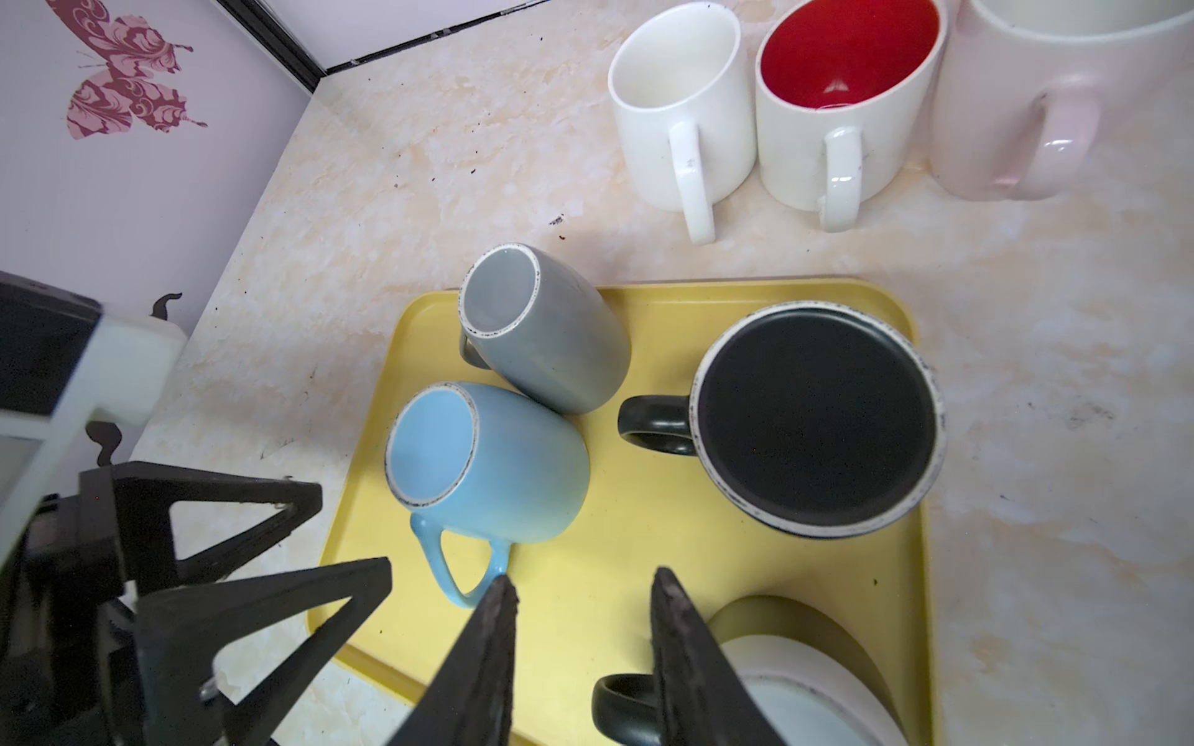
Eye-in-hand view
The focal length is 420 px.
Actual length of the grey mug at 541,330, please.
around 11.6 centimeters

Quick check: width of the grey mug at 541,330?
About 6.9 centimeters.

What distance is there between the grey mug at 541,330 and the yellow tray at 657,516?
The distance is about 12.6 centimeters.

